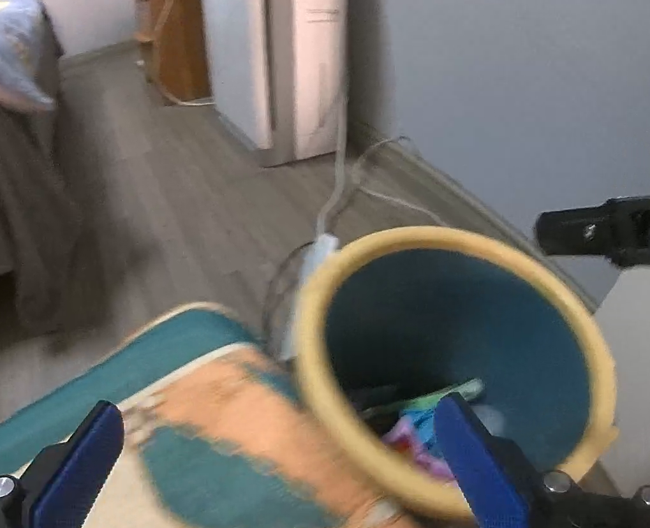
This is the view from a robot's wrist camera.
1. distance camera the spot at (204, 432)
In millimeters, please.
Depth: 231 millimeters.
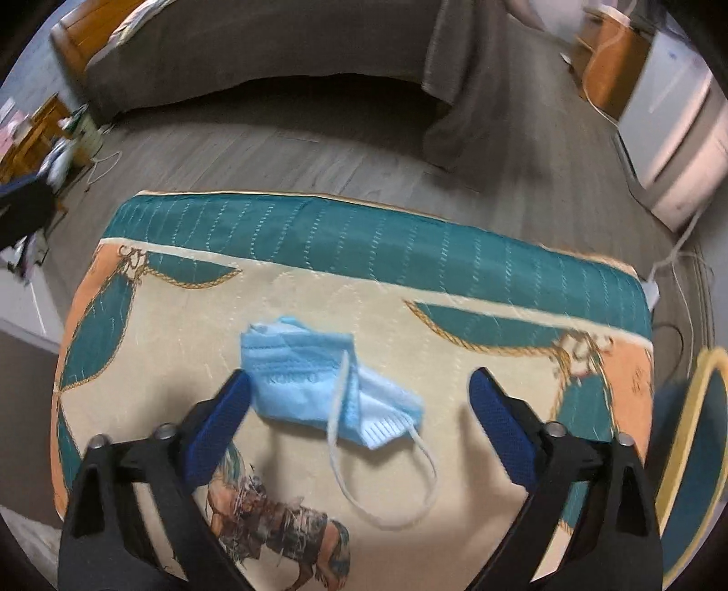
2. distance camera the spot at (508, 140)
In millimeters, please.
Depth: 534 millimeters.
